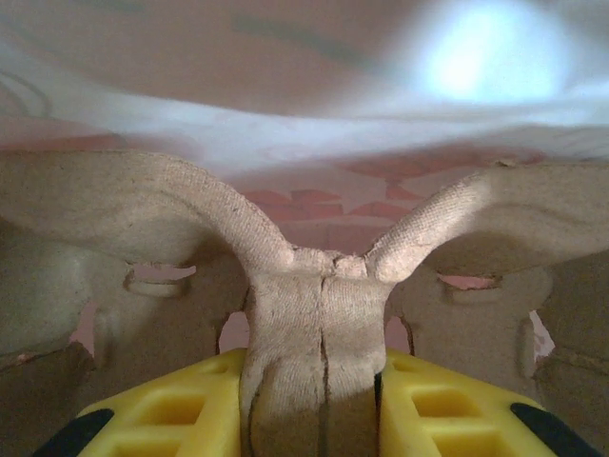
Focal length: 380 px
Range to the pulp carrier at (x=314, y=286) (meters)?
0.075 m
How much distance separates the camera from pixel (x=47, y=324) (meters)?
0.103 m
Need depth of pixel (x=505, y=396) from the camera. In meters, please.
0.066 m
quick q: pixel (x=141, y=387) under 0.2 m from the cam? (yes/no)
yes
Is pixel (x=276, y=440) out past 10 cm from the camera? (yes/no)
no
